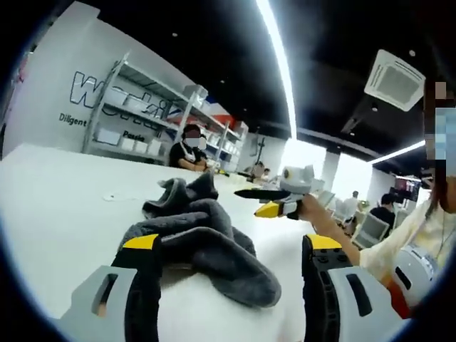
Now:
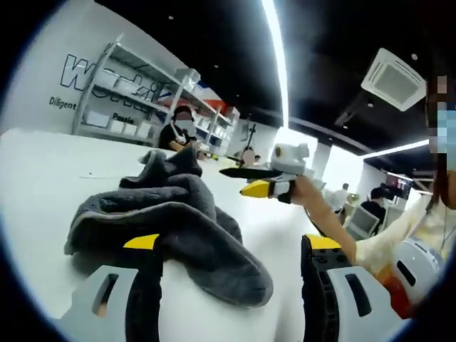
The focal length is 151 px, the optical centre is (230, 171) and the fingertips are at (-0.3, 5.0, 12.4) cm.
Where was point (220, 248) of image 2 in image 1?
[238, 261]
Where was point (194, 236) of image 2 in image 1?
[217, 253]
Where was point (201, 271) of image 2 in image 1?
[223, 281]
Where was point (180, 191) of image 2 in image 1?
[202, 215]
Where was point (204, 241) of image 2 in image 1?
[225, 256]
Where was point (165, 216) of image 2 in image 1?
[194, 239]
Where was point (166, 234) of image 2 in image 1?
[194, 252]
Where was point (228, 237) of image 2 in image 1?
[244, 253]
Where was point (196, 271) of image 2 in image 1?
[218, 280]
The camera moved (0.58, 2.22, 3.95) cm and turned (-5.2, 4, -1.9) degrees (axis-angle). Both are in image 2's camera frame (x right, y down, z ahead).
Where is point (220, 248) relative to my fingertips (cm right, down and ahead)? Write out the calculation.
In image 1: (238, 261)
Lens distortion: too large to triangulate
Estimated depth ≈ 14.7 cm
Right of the camera ≈ -1.1 cm
Down from the camera ≈ 8.3 cm
From the fingertips = (right, down, depth) - fingertips = (-1.1, 8.3, 14.7) - (-0.3, 5.0, 12.4) = (-0.8, 3.3, 2.3) cm
Between the fingers? no
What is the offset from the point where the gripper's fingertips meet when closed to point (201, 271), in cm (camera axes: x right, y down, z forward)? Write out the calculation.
In image 1: (223, 281)
Lens distortion: too large to triangulate
Estimated depth ≈ 13.5 cm
Right of the camera ≈ -3.1 cm
Down from the camera ≈ 10.8 cm
From the fingertips = (right, down, depth) - fingertips = (-3.1, 10.8, 13.5) - (-0.3, 5.0, 12.4) = (-2.8, 5.8, 1.1) cm
Between the fingers? no
